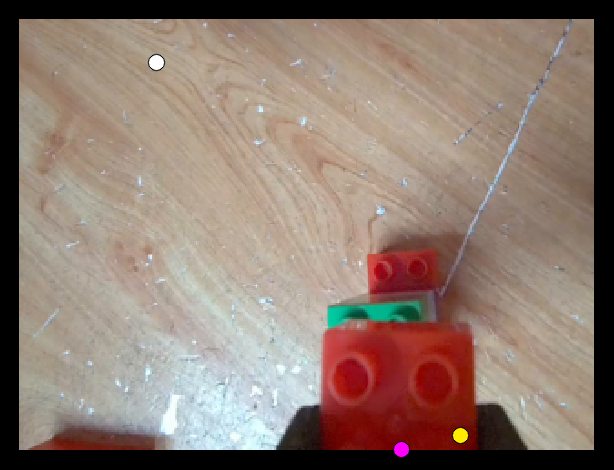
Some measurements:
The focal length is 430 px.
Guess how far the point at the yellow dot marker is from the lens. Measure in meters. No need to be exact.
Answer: 0.08
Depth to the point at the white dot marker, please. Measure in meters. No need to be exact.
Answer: 0.28
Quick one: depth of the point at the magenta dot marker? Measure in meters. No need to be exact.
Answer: 0.08
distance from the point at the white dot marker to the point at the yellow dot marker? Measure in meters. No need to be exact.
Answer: 0.27
